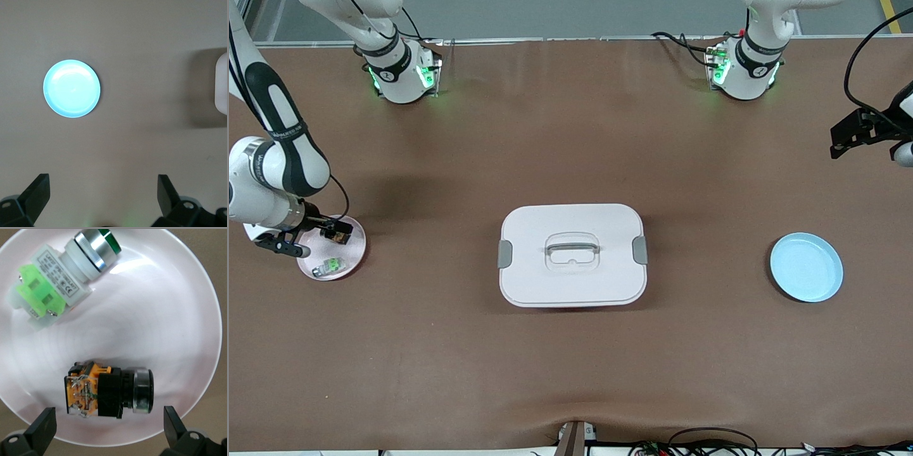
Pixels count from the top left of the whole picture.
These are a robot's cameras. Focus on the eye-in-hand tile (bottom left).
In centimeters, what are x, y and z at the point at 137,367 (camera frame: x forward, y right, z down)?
(16.0, 2.1, 2.2)

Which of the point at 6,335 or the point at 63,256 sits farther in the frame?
the point at 6,335

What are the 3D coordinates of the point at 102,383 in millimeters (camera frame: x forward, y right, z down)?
(139, -8, 31)

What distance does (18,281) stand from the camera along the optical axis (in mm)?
120

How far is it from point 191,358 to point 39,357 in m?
0.13

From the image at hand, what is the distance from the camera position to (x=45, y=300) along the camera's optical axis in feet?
0.39

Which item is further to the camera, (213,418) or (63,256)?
(213,418)

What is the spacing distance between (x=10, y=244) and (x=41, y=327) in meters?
0.06

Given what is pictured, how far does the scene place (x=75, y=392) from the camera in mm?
141

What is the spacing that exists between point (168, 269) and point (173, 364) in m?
0.08

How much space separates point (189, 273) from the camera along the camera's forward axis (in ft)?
0.41

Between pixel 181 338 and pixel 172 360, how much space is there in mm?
21

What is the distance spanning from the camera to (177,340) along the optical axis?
0.15 metres

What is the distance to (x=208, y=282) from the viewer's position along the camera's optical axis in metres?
0.12

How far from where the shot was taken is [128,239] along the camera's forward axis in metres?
0.12

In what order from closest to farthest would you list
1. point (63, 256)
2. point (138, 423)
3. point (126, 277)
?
point (63, 256) → point (126, 277) → point (138, 423)

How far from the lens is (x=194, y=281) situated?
5.03 inches
